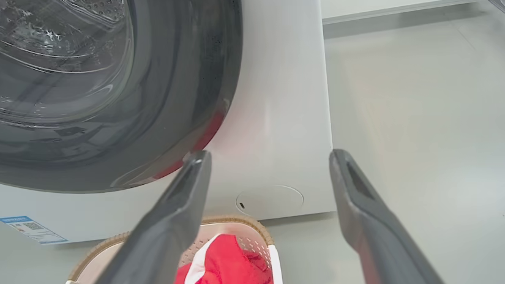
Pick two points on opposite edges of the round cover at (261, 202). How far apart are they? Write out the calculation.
Real size: about 11.5 cm
Endpoints: (237, 205), (303, 198)
Size in pixels = sqrt((303 - 237)^2 + (205 - 198)^2) = 66 px
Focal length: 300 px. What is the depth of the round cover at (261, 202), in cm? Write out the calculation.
Distance from the camera = focal length * real size / size in pixels = 300 * 11.5 / 66 = 52.3 cm
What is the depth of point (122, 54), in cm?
33.1
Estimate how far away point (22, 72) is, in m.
0.36
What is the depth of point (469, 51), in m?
0.84
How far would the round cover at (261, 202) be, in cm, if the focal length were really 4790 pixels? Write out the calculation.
Distance from the camera = focal length * real size / size in pixels = 4790 * 11.5 / 66 = 834.6 cm
